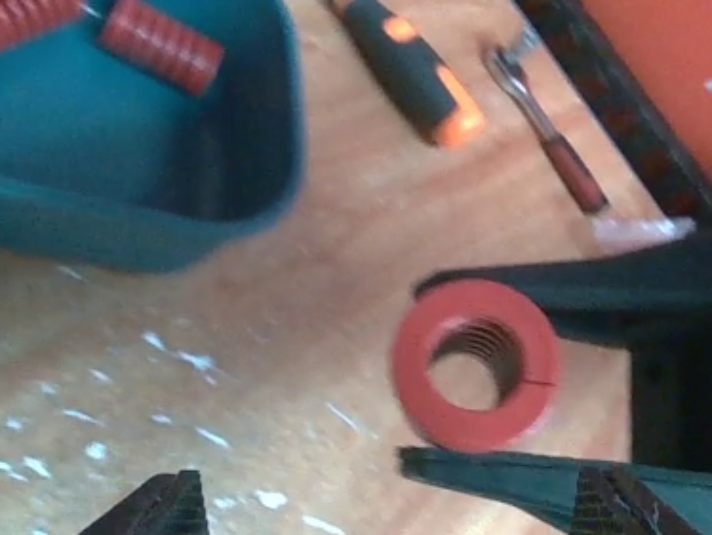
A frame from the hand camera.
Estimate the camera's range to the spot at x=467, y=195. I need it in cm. 48.2 centimeters.
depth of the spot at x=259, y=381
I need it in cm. 33.5 centimeters.
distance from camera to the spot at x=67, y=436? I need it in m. 0.279 meters.
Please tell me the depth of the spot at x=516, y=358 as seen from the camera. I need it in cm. 13.4 centimeters.
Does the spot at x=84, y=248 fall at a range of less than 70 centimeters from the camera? Yep.
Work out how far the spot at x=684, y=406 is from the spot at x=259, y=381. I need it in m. 0.199 meters.
